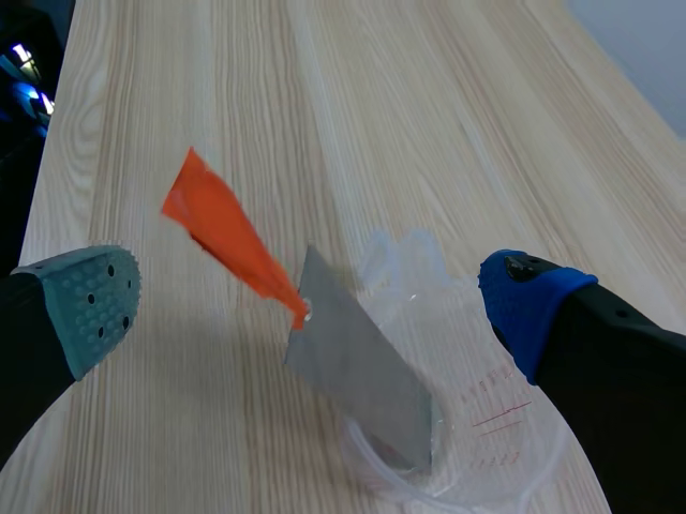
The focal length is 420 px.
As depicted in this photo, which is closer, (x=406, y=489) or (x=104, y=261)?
(x=104, y=261)

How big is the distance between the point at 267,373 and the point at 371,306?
7.7 centimetres

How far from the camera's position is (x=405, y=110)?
15.29 inches

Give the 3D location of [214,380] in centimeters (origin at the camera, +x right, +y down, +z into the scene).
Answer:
(-7.5, 7.0, 23.2)

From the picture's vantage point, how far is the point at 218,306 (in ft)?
0.840

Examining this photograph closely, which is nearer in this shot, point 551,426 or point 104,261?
point 104,261

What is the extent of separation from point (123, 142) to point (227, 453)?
0.776 feet

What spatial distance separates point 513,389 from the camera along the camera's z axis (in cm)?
26.0

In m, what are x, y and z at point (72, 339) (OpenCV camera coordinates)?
(-0.058, 0.018, 0.087)

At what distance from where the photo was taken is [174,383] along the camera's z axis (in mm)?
228

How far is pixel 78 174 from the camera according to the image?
29.1 cm

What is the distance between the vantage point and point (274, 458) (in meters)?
0.217

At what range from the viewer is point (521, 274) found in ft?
0.310

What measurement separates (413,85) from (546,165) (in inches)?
5.84

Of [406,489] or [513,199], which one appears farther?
[513,199]

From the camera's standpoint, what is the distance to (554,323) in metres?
0.086

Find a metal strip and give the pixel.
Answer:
(359,369)

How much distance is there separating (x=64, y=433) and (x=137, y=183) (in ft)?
0.542
